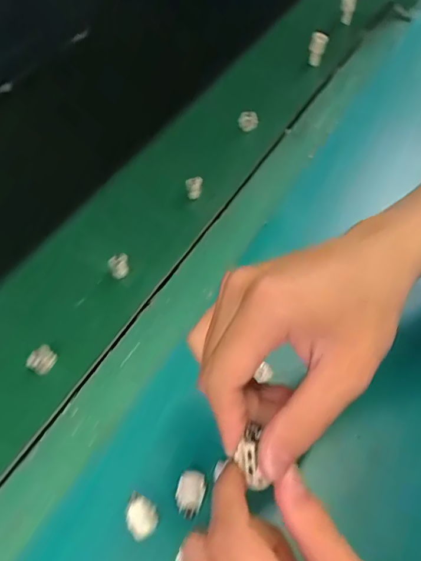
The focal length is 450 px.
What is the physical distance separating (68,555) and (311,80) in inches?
27.74

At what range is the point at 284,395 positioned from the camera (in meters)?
0.245

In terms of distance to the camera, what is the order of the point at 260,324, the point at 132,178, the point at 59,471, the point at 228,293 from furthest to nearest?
the point at 132,178, the point at 59,471, the point at 228,293, the point at 260,324

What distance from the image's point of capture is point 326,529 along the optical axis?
0.199m

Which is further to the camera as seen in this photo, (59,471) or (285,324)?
(59,471)

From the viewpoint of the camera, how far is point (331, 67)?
2.385 feet

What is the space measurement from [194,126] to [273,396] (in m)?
0.806

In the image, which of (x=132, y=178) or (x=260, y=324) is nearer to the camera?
(x=260, y=324)

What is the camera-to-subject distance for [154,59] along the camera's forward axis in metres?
1.195

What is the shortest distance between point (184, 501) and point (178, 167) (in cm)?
80.3

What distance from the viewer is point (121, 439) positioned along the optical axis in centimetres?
37.1

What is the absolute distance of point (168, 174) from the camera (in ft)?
3.394

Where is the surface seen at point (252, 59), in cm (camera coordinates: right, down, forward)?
(7.2, -37.7, 76.2)

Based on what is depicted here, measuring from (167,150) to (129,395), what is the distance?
2.414 ft

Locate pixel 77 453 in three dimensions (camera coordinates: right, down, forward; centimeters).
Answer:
(-10.8, 14.1, 36.3)

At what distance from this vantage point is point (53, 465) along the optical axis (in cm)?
35.8

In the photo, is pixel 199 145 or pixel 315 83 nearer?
pixel 315 83

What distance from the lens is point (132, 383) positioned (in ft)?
1.247

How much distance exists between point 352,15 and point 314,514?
2.816ft

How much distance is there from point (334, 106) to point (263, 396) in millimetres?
540

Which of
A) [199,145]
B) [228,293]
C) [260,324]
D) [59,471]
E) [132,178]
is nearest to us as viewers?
[260,324]

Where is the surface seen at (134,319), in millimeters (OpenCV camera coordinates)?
(-73, 38, 432)

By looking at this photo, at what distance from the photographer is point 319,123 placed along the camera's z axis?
25.45 inches
